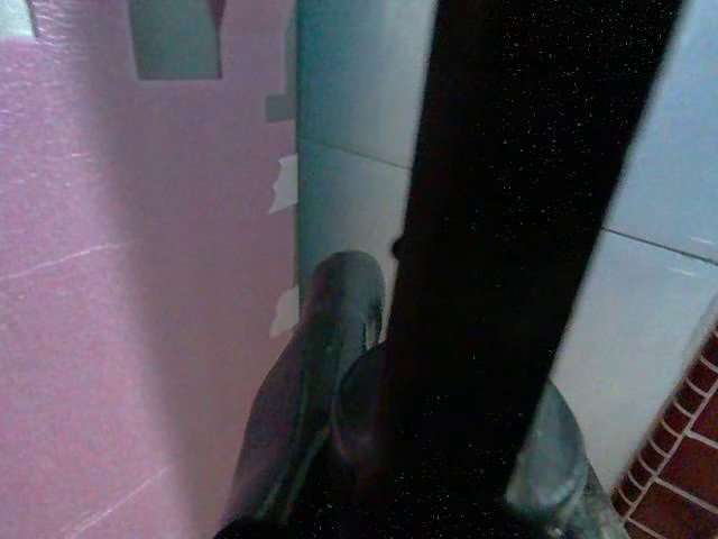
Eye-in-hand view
What's the z-distance of pixel (365, 122) from the camera? Measure in inches. Answer in a sentence.
Answer: From the lens, pixel (365, 122) is about 16.2 inches away.
How do pixel (70, 412) and pixel (249, 444) compare, which is closer to the camera? Answer in a sentence.
Answer: Of pixel (70, 412) and pixel (249, 444), the one in front from the camera's view is pixel (249, 444).
I want to know how far pixel (318, 366) is from the camera. Measure in inches. Answer in a sentence.
Answer: Pixel (318, 366) appears at a camera distance of 2.7 inches.
Report the depth value at pixel (214, 140). Measure in inches. Answer in a sentence.
Answer: Pixel (214, 140) sits 10.3 inches from the camera.
Along the viewing direction, how far away is pixel (312, 364)? Measure in inches. Answer in a sentence.
Answer: Pixel (312, 364) has a depth from the camera of 2.7 inches.
camera to pixel (107, 343) distance pls
Measure in inches. Answer in a sentence.
Answer: From the viewpoint of this photo, pixel (107, 343) is 9.6 inches away.
